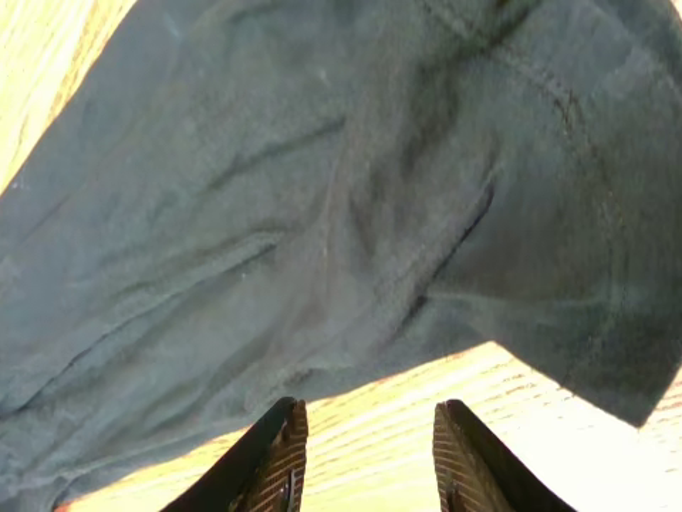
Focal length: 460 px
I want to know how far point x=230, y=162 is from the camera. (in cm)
About 18.6 cm.
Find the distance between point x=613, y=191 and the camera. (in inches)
About 4.6 in.
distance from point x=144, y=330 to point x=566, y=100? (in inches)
About 8.6 in.
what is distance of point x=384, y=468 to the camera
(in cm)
About 18.8 cm.
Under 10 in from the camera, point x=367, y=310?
Yes.
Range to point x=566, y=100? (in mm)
About 119 mm.
